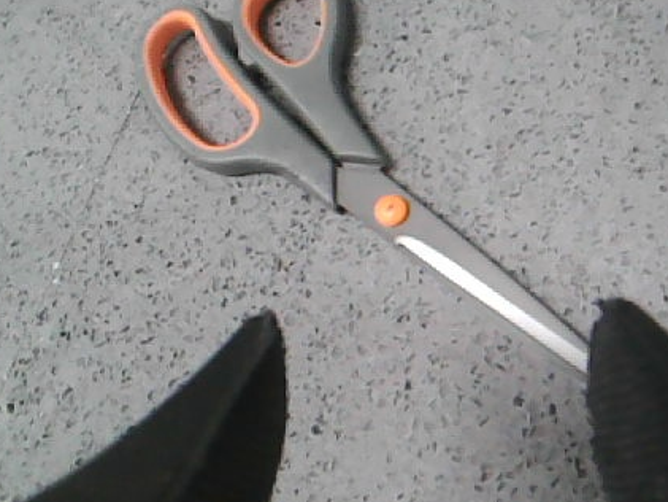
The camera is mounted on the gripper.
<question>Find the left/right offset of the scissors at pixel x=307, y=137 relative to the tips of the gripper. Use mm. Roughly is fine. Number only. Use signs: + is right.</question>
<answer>-42</answer>
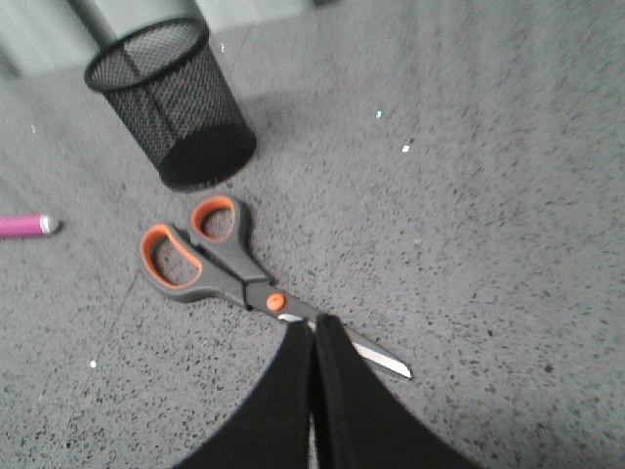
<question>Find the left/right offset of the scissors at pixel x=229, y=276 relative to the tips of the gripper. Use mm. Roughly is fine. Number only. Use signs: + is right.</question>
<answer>-50</answer>
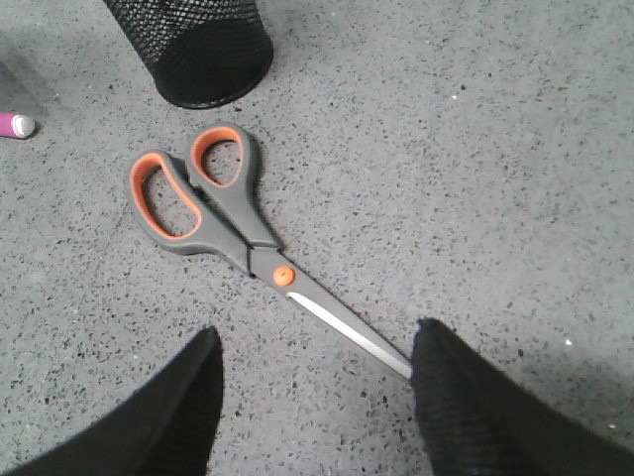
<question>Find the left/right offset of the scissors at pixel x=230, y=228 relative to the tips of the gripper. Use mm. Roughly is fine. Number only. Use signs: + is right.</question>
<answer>-46</answer>
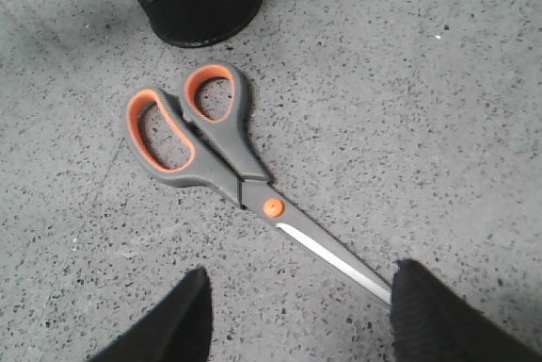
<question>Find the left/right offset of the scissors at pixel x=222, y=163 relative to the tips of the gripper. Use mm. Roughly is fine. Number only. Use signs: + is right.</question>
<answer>-43</answer>
